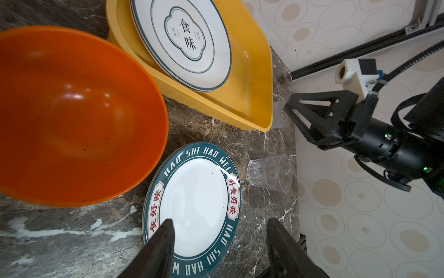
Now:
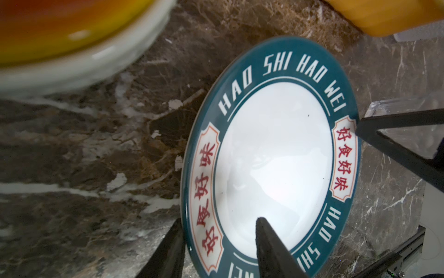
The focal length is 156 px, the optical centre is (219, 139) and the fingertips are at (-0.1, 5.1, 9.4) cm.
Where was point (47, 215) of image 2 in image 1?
[55, 248]
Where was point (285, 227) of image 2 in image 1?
[201, 239]
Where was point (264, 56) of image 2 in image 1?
[185, 150]
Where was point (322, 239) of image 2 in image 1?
[222, 244]
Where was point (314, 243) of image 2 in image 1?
[217, 247]
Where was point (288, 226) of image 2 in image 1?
[203, 238]
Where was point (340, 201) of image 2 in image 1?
[232, 220]
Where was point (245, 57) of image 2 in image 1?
[175, 153]
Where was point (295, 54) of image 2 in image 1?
[201, 147]
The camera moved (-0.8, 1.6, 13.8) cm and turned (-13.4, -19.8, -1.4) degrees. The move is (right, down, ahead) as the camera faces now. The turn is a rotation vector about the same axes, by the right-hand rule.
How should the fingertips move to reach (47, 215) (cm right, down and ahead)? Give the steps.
In image 1: (55, 248)
Lens distortion: small
Corrected for the turn = (55, 248) rotated by (13.4, 19.8, 1.4) degrees = (149, 182)
Parallax in x = 149 − 47 = 102 px
Pixels from centre = 149 − 219 = -70 px
Depth = (focal length × move right − pixels from centre × move ahead) ÷ parallax = (156 × (-0.8) − (-70) × 13.8) ÷ 102 = (-124.8 − (-966)) ÷ 102 = 841.2 ÷ 102 = 8.2 cm
Right of the camera ≈ -9.0 cm
Down from the camera ≈ 3.8 cm
Offset = (right, down, depth) − fingertips = (-9.0, 3.8, 8.2) − (-0.1, 5.1, 9.4) = (-8.9, -1.3, -1.2) cm
Would closing now pinch that exact spot? no
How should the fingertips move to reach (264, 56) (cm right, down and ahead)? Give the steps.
In image 1: (185, 150)
Lens distortion: small, but non-square pixels can throw off triangulation
Depth by eye ≈ 10.2 cm
Right of the camera ≈ 2.9 cm
Down from the camera ≈ -5.1 cm
Offset = (right, down, depth) − fingertips = (2.9, -5.1, 10.2) − (-0.1, 5.1, 9.4) = (3.0, -10.2, 0.8) cm
Would closing now pinch that exact spot? no
